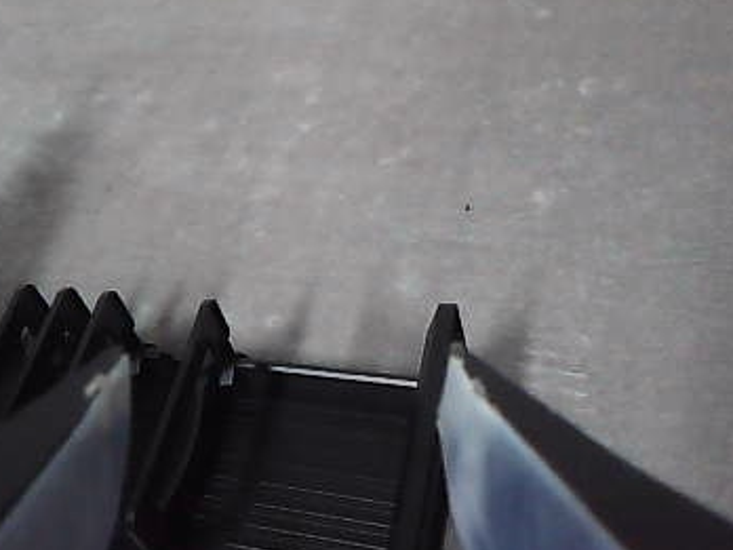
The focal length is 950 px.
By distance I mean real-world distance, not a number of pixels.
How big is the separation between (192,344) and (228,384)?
2.38 inches

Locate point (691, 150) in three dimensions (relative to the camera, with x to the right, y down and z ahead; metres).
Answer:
(0.172, -0.067, 0.518)

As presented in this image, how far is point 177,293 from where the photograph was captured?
530mm

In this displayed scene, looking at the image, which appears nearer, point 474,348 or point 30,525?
point 30,525

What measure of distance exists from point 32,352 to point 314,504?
14.4 cm

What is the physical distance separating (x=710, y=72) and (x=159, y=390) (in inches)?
13.80

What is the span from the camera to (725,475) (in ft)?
1.38

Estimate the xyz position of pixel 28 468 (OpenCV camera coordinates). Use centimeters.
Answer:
(-3.3, 1.9, 9.2)

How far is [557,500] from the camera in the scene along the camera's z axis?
0.09 meters

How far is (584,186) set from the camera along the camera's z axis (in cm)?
51.7

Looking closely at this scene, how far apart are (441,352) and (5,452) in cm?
29.9

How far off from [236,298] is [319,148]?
0.11 meters

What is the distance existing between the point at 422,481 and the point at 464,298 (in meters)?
0.15

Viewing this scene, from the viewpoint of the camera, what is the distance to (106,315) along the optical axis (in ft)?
1.43

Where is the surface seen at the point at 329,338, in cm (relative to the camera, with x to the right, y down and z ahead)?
(-1.9, 3.3, 49.5)

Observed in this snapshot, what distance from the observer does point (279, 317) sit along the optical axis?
1.665 feet

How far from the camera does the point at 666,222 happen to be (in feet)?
1.62

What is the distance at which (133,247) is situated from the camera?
0.56 metres

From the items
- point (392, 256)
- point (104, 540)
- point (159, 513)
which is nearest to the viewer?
point (104, 540)

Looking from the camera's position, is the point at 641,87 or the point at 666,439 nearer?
the point at 666,439

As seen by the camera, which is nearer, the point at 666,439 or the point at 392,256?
the point at 666,439

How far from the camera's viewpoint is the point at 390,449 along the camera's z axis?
448mm

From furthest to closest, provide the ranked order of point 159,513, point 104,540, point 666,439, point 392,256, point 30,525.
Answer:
1. point 392,256
2. point 666,439
3. point 159,513
4. point 104,540
5. point 30,525
